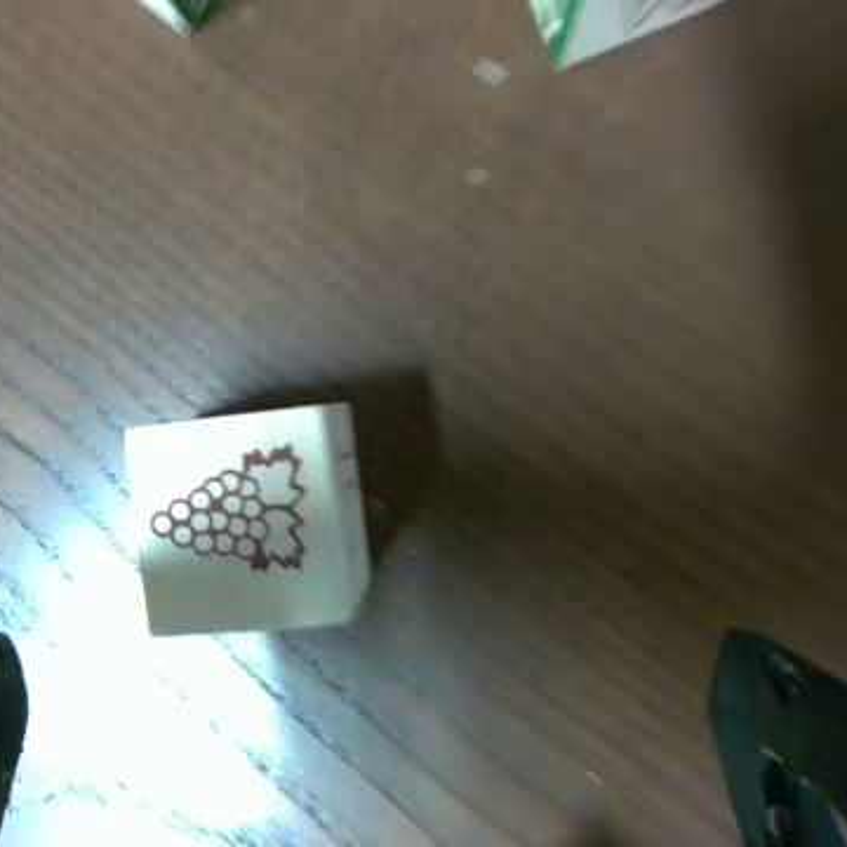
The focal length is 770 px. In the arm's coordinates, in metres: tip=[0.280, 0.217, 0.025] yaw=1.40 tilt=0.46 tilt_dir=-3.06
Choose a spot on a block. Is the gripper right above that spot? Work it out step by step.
Block: at (248, 504)
Where the gripper would land: (380, 623)
Gap right in the picture ≈ -0.015 m
Gap up in the picture ≈ 0.024 m
Picture right, in the arm's axes = (cos(yaw), sin(yaw)) = (cos(1.40), sin(1.40)) = (0.170, 0.985)
Picture up, in the arm's axes = (-sin(yaw), cos(yaw)) = (-0.985, 0.170)
Move = gap right × picture right + gap up × picture up = -0.015 × (0.170, 0.985) + 0.024 × (-0.985, 0.170) = (-0.026, -0.011) m
Target = tip + move = (0.280, 0.217) + (-0.026, -0.011) = (0.254, 0.206) m
Length of the move = √((-0.026)² + (-0.011)²) = 0.028 m
Lined up (within 0.02 m)? 0.028 ≥ 0.02, so no
